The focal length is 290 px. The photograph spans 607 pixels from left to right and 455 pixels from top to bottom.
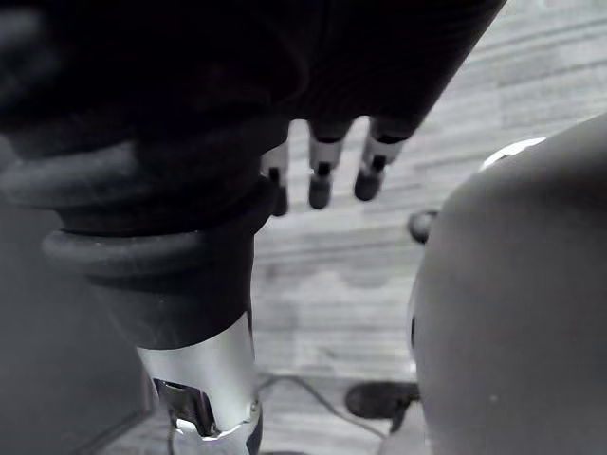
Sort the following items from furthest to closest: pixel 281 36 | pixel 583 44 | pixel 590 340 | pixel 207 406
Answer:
1. pixel 583 44
2. pixel 590 340
3. pixel 207 406
4. pixel 281 36

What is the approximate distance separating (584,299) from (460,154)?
0.435m

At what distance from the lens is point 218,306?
0.229 ft

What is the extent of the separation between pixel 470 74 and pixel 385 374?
0.534m

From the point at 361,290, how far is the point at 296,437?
336 millimetres

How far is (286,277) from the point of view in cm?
57.7

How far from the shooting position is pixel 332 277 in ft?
1.800

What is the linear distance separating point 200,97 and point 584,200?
0.479 feet

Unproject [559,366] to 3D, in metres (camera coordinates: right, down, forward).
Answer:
(0.105, 0.051, 0.112)

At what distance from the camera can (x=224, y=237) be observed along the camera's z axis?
0.061m

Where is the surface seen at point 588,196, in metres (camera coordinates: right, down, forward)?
(0.116, -0.017, 0.112)

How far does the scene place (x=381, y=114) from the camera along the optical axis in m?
0.085

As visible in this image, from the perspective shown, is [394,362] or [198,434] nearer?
[198,434]

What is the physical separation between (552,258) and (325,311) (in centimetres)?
46.0

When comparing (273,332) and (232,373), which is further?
(273,332)

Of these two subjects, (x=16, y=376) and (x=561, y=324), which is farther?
(x=16, y=376)

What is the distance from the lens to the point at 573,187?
0.385 feet

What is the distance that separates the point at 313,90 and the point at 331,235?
48.0 centimetres

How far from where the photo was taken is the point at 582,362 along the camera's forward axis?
0.105 metres

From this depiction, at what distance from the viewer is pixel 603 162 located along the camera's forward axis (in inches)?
4.33

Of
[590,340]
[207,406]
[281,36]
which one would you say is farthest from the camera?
[590,340]

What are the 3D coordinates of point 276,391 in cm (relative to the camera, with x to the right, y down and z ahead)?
(-4.1, 31.7, 59.3)

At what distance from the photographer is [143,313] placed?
0.063m
